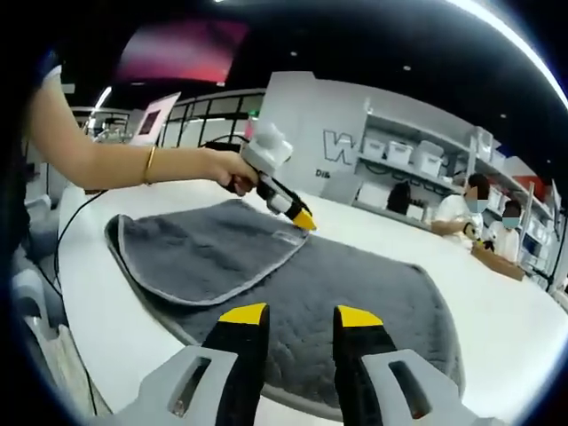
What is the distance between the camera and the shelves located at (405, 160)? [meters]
1.818 m.

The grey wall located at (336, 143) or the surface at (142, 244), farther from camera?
The grey wall located at (336, 143).

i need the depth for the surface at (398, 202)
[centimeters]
220.4 cm.

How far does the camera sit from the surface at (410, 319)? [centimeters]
17.2 cm.

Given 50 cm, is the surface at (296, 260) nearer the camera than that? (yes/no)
Yes.

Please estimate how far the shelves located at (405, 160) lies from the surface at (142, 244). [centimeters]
231.4 cm.

